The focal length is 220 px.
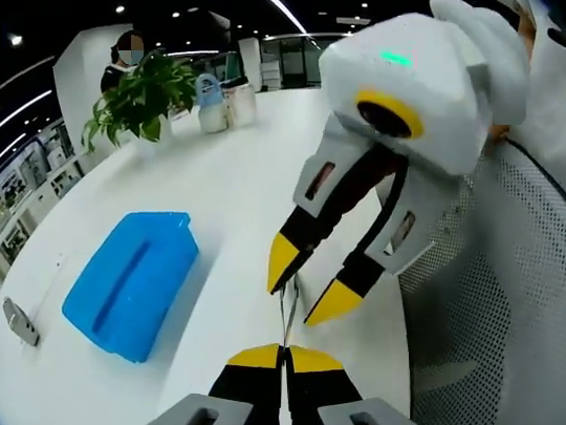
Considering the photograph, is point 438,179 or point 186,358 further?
point 186,358

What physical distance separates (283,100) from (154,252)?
966 millimetres

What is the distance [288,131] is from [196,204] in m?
0.342

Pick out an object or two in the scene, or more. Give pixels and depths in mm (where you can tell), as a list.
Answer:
- mesh chair (505,281)
- tweezers (287,305): 185 mm

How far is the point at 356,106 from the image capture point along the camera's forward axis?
73mm

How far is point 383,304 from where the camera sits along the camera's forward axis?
173 millimetres

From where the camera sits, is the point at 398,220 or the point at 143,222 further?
the point at 143,222

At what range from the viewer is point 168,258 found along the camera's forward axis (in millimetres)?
193

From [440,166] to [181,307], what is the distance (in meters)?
0.236

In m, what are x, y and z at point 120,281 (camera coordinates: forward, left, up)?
(0.216, 0.210, -0.082)

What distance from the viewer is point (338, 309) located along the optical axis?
0.123 m

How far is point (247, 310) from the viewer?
7.34 inches

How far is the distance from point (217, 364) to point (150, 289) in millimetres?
89

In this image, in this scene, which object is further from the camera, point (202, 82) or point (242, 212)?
point (202, 82)

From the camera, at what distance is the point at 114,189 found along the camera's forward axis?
46.7cm

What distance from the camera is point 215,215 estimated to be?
306 millimetres

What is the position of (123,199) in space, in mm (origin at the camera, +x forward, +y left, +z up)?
(406, 361, 39)

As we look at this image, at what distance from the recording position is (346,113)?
0.298 feet
